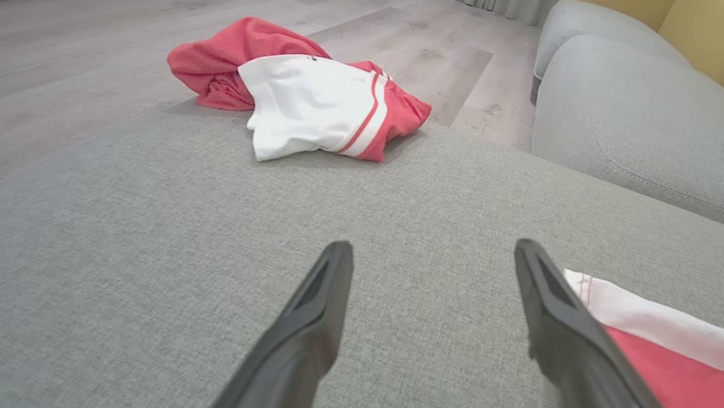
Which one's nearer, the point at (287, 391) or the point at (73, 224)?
For the point at (287, 391) versus the point at (73, 224), closer to the camera is the point at (287, 391).

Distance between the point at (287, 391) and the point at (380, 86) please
The direct distance between the point at (287, 391) and the point at (380, 86) works out to 349mm.

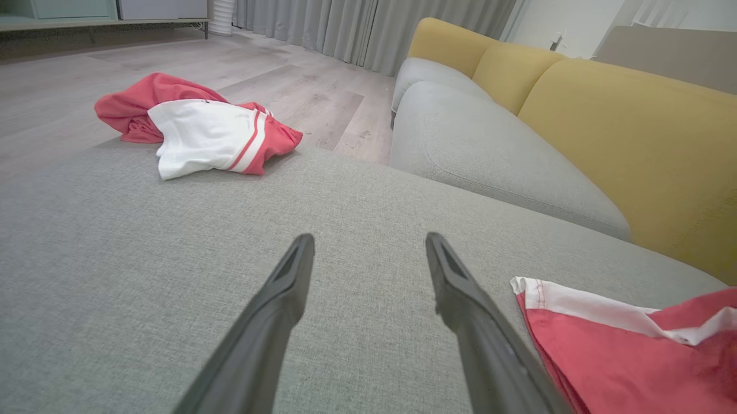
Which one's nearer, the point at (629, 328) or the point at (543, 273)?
For the point at (629, 328) versus the point at (543, 273), closer to the camera is the point at (629, 328).

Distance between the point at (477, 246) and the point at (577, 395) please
The direct distance between the point at (477, 246) and the point at (577, 395) works out to 155mm.

